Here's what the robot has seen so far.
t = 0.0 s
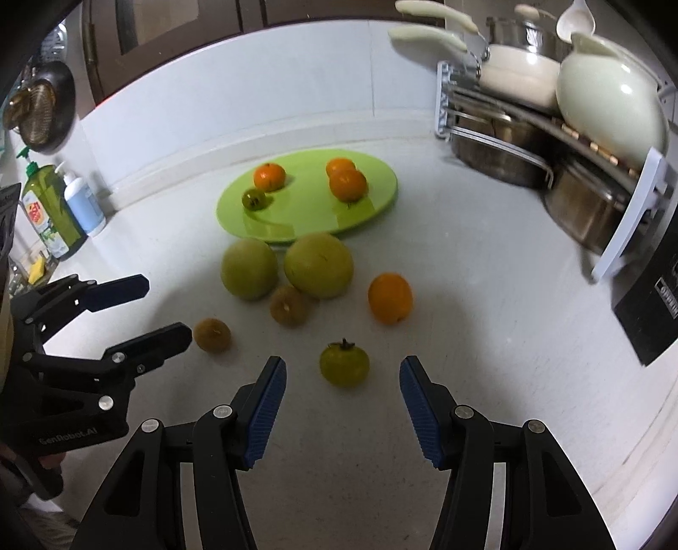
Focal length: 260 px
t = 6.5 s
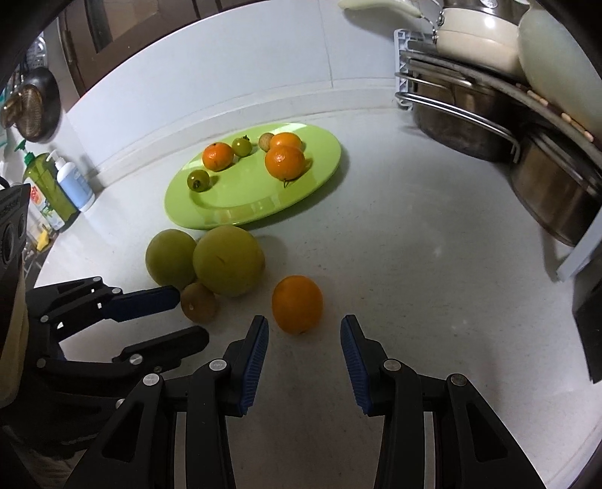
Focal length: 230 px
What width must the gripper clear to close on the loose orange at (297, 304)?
That'd be about 3.1 centimetres.
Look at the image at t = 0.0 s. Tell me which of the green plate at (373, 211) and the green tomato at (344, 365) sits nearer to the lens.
The nearer one is the green tomato.
